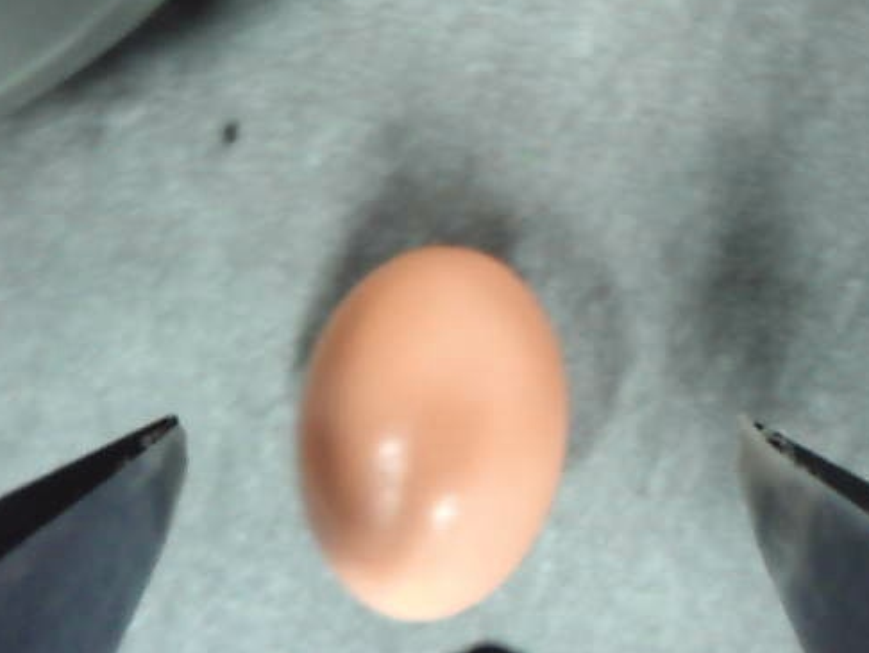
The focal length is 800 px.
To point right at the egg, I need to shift 6 mm left and 16 mm up.
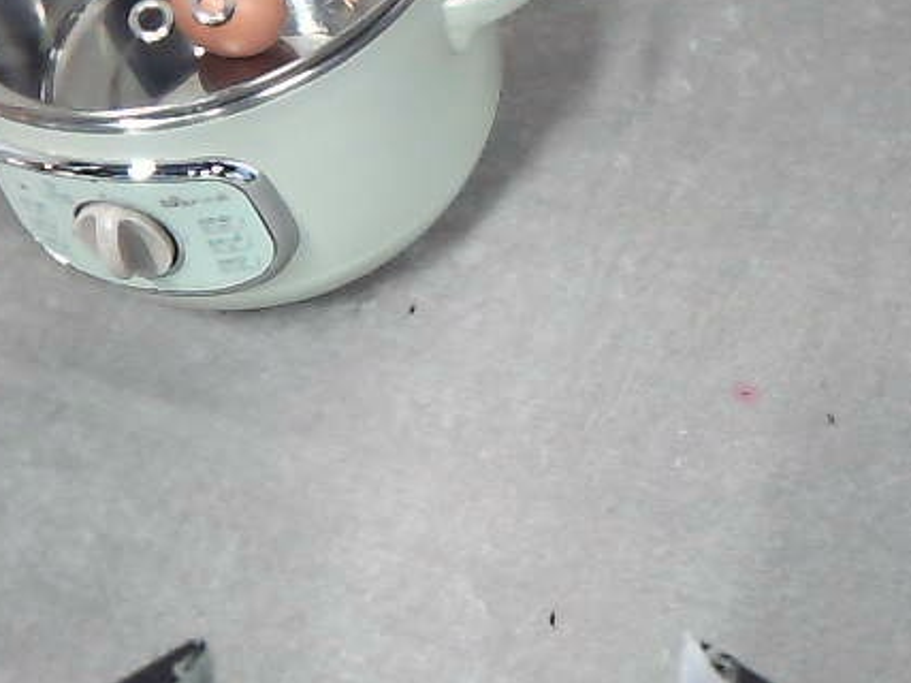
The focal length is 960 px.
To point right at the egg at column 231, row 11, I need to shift 102 mm left and 110 mm up.
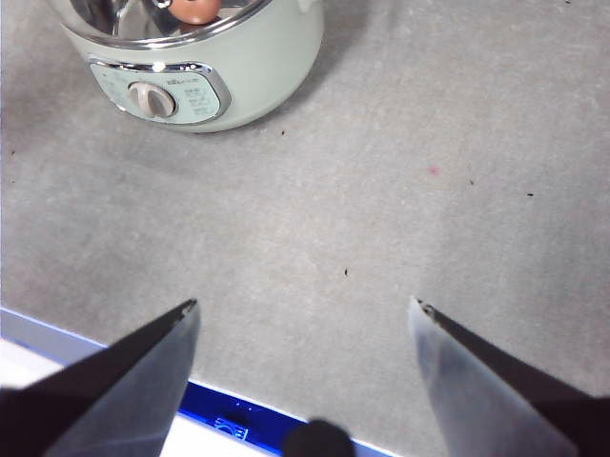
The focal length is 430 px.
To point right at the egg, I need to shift 111 mm left and 115 mm up.
